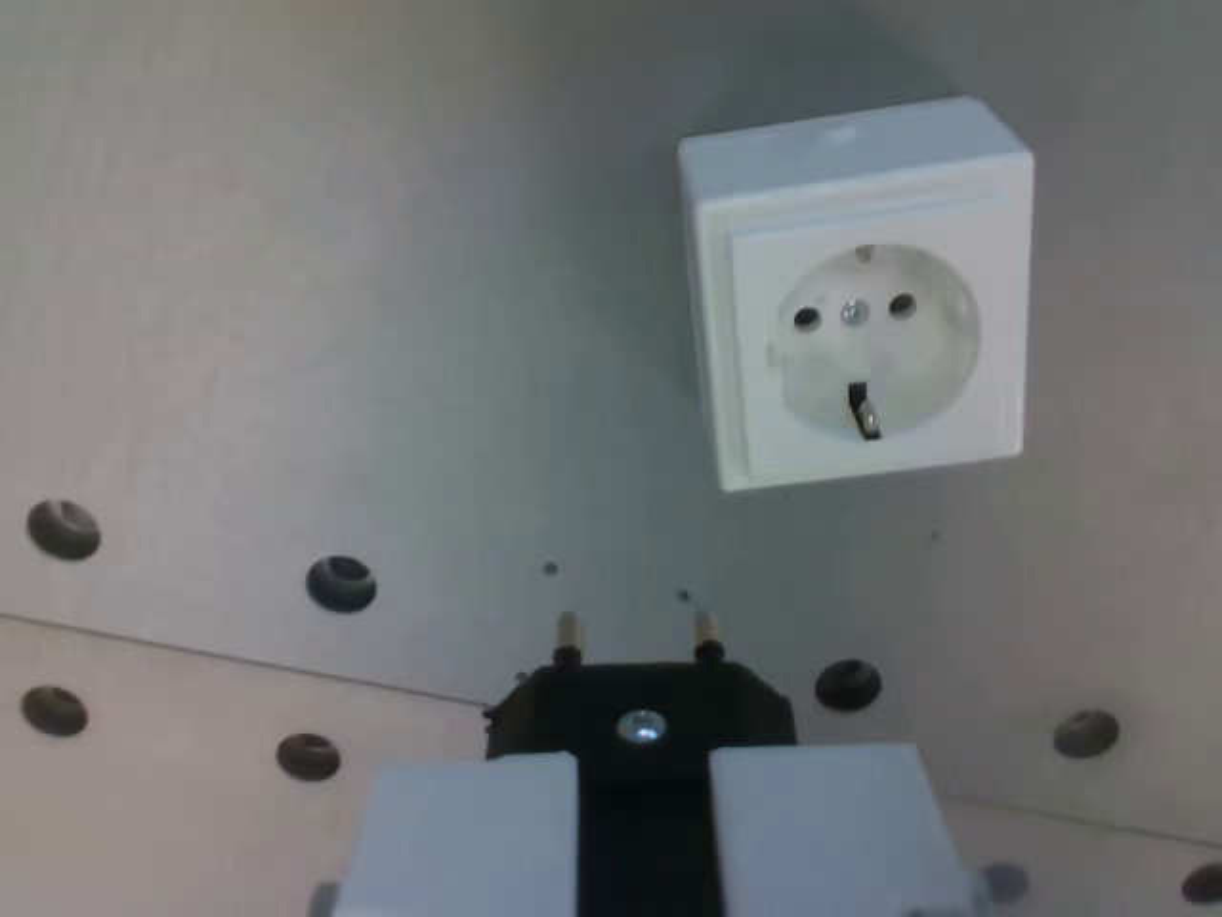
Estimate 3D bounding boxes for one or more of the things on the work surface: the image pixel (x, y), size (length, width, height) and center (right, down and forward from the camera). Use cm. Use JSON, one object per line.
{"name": "white power socket", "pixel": [860, 283], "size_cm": [6.2, 6.2, 5.2], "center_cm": [4.7, -3.6, 24.0]}

